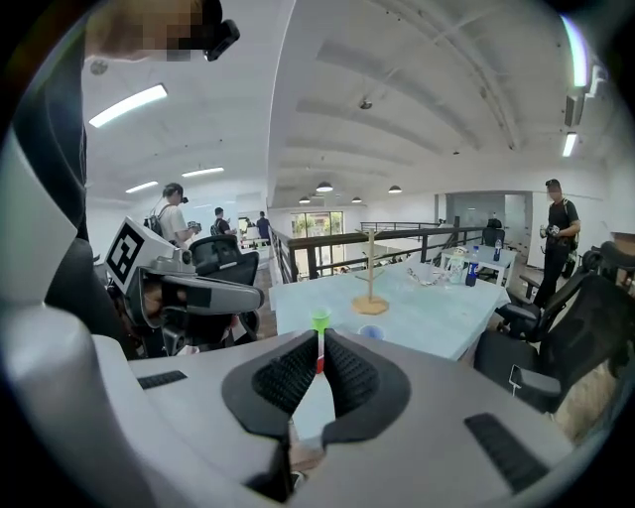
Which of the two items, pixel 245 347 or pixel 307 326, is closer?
pixel 245 347

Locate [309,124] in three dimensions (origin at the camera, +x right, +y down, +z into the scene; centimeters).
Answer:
(-32.1, -315.0, 289.7)

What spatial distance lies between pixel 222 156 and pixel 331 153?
10.862ft

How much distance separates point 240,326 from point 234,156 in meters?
4.699

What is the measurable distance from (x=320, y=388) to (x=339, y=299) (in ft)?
1.483

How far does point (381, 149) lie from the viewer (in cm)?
411.9

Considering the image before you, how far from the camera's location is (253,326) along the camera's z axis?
1.028m

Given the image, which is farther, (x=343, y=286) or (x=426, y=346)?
(x=343, y=286)

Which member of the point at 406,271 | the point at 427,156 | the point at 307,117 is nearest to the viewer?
the point at 406,271

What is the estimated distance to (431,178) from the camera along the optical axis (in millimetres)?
4562

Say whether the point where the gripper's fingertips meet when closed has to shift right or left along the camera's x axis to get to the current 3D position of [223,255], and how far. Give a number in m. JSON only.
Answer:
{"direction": "left", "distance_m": 0.490}

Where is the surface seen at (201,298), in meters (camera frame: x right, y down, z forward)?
(-0.117, 0.041, 0.119)

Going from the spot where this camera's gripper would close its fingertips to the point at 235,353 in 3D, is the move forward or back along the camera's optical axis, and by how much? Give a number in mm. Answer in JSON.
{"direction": "back", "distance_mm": 43}

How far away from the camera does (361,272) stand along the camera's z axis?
108.5 centimetres

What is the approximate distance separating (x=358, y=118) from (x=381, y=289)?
4.017 metres

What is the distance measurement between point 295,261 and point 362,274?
50.2cm

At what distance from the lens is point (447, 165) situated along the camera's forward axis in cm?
384.3

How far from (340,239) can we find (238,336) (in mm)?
1014

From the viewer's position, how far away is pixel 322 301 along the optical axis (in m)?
0.716

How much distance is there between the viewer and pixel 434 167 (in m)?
4.297

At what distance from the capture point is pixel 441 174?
4.199 meters

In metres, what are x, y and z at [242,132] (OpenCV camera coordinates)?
(-1.900, -2.940, 2.706)

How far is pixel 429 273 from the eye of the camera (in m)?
0.936

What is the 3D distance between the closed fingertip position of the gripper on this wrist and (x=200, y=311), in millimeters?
113

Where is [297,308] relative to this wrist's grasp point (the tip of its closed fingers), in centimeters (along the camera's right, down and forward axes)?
(-11.0, 19.0, 56.0)

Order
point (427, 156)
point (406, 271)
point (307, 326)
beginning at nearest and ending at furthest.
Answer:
point (307, 326)
point (406, 271)
point (427, 156)

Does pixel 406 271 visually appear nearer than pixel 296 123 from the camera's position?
Yes
